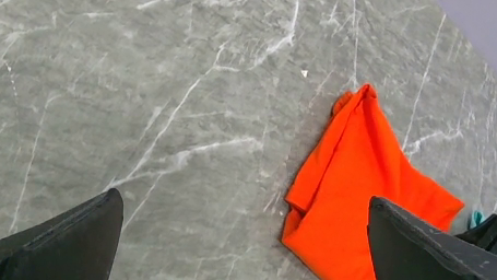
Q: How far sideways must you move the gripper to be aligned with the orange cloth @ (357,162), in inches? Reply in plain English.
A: Taken left-right from the claw, the orange cloth @ (357,162) is located 4.4 in to the right.
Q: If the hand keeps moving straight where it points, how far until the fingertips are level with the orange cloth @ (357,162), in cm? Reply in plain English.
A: Measured along the approach axis, the fingertips are short of the orange cloth @ (357,162) by 21.8 cm.
